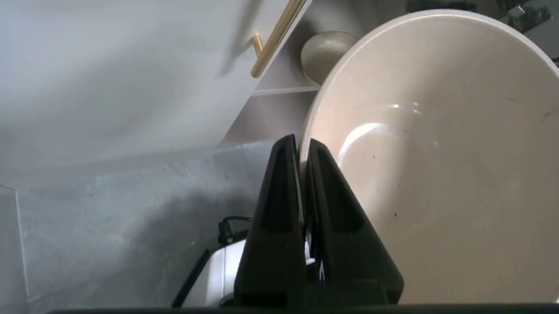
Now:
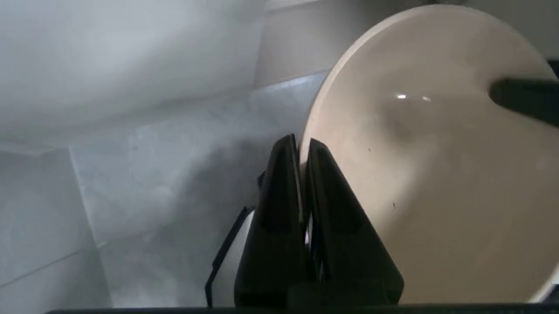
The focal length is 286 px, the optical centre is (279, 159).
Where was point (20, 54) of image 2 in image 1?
[61, 109]
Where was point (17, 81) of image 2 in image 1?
[37, 128]
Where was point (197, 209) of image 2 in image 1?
[148, 258]
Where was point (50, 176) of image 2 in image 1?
out of view
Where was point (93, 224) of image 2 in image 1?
[29, 275]
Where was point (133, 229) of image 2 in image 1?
[75, 280]
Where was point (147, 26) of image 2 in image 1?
[166, 100]
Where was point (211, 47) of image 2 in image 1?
[202, 117]
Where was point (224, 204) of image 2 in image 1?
[176, 253]
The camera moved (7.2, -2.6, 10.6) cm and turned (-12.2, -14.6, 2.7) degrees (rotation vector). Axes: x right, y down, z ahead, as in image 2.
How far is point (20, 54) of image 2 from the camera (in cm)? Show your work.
Same point in image 1: (61, 109)
Lens distortion: small
Corrected for the turn = (61, 109) rotated by (12.2, 14.6, -2.7) degrees = (148, 63)
Parallax in x = 148 - 20 = 128 px
Pixels from centre = 148 - 279 = -131 px
Depth = (focal length * move right - pixels from centre * move ahead) / parallax = (286 * 7.2 - (-131) * 10.6) / 128 = (2059.2 - (-1388.6)) / 128 = 3447.8 / 128 = 26.9 cm
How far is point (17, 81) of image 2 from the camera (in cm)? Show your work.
Same point in image 1: (37, 128)
Lens distortion: small
Corrected for the turn = (37, 128) rotated by (12.2, 14.6, -2.7) degrees = (133, 83)
Parallax in x = 133 - 17 = 116 px
Pixels from centre = 133 - 279 = -146 px
Depth = (focal length * move right - pixels from centre * move ahead) / parallax = (286 * 7.2 - (-146) * 10.6) / 116 = (2059.2 - (-1547.6)) / 116 = 3606.8 / 116 = 31.1 cm
